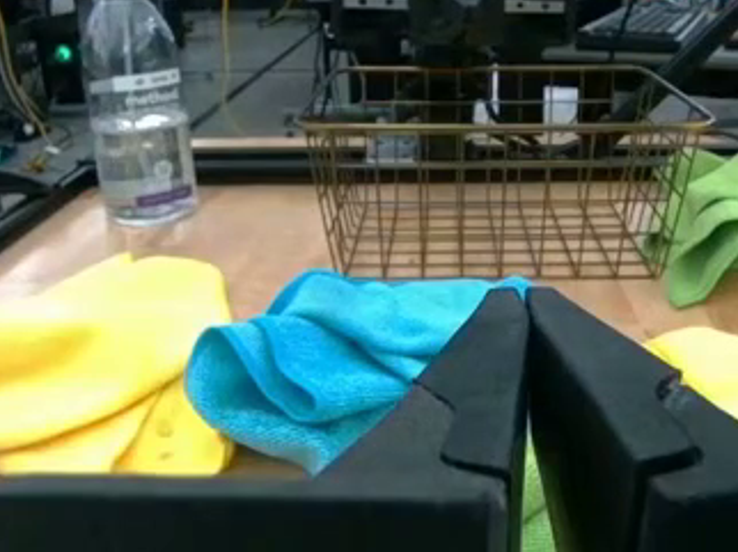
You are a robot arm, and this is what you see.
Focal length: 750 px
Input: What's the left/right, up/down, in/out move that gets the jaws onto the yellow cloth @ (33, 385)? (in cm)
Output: 22.9 cm left / 16.2 cm down / 22.9 cm forward
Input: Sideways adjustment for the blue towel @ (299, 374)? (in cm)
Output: 8.6 cm left
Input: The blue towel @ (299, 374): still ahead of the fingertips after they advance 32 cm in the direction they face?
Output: no
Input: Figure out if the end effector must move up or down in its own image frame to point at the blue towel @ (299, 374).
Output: down
